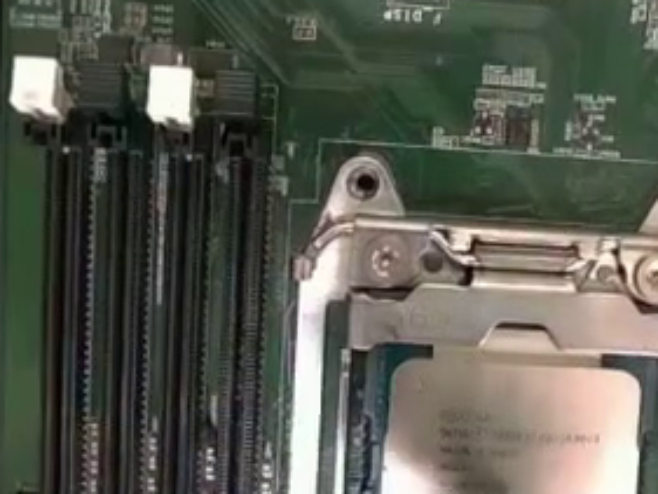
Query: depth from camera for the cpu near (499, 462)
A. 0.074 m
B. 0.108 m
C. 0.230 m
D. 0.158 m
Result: D
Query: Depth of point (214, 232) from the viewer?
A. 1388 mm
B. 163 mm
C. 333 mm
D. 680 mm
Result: B
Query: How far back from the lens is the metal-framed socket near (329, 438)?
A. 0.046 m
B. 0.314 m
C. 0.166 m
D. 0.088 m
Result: C
